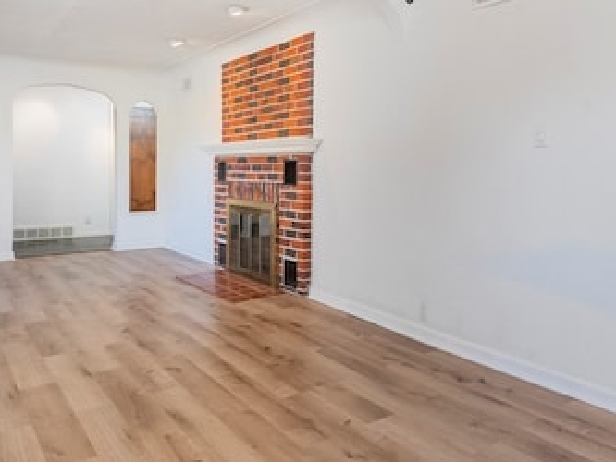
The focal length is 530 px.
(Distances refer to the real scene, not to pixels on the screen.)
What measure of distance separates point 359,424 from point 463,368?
0.83m

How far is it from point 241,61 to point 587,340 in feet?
14.9

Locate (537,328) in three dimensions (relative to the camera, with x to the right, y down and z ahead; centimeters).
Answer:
(120, 51, 265)

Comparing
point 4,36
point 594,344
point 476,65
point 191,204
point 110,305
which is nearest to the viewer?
point 594,344

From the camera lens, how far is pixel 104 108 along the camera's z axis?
30.2 ft

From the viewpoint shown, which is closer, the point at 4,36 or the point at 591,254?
the point at 591,254

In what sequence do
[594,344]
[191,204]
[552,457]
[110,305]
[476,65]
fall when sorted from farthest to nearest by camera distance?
[191,204]
[110,305]
[476,65]
[594,344]
[552,457]

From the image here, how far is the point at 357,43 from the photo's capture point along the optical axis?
3.89 m

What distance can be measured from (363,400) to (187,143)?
17.3ft

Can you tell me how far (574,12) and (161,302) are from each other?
3.83m

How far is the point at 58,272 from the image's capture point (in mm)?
6197

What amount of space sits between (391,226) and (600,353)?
1.67 metres

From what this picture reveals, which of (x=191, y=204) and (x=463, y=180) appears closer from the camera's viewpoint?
(x=463, y=180)

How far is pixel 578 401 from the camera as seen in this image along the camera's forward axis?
2427mm

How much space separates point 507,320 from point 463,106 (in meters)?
1.26

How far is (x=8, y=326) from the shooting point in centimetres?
425

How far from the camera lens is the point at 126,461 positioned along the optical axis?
229 cm

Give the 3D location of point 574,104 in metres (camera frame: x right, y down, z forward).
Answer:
(1.30, -0.62, 2.34)

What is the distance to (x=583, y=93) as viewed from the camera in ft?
7.52

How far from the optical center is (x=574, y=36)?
90.5 inches

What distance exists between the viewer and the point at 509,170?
8.91ft

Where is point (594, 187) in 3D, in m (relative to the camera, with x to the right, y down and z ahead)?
(1.36, -0.20, 2.30)

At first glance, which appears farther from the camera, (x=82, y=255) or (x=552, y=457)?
(x=82, y=255)
